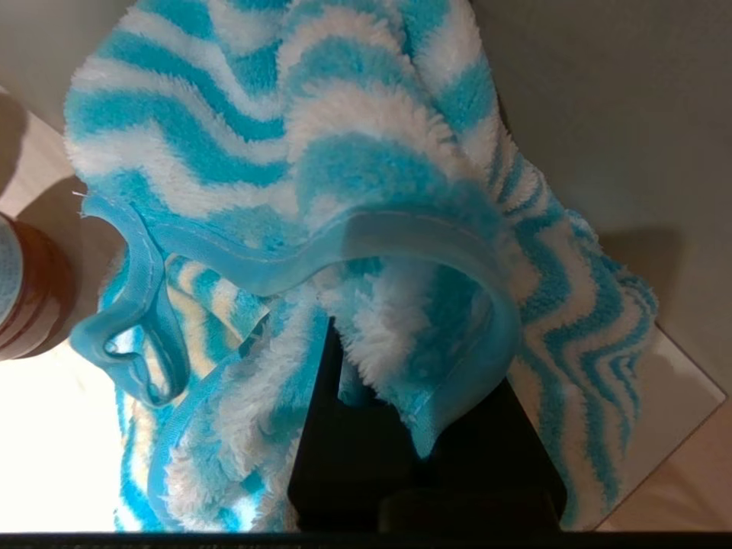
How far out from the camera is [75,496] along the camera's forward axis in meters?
0.221

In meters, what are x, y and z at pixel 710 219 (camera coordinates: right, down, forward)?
(0.106, -0.017, 0.152)

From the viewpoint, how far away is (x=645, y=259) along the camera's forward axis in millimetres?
192

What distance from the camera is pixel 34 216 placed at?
9.87 inches

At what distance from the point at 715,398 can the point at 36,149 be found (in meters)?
0.359

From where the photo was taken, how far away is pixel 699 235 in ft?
0.530

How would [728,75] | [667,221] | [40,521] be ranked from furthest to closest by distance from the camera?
[40,521]
[667,221]
[728,75]

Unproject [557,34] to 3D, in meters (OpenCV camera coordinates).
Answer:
(0.056, -0.071, 0.145)

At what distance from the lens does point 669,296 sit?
0.199 metres

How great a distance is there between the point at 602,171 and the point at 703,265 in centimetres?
4.7

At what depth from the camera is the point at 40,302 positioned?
0.219 m

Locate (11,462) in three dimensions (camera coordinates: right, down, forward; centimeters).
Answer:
(-16.8, 8.9, 22.6)

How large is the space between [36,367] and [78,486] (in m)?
0.062

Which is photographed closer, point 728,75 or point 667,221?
point 728,75

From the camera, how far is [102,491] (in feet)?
0.722

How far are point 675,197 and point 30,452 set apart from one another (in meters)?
0.289

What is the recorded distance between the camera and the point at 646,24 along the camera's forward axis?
12.3 cm

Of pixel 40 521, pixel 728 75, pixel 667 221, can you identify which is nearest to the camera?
pixel 728 75

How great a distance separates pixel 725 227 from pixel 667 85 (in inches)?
1.99

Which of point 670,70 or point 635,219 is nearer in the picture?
point 670,70

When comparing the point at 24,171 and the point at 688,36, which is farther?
the point at 24,171

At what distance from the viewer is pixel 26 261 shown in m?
0.209

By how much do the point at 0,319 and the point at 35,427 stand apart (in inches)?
2.46
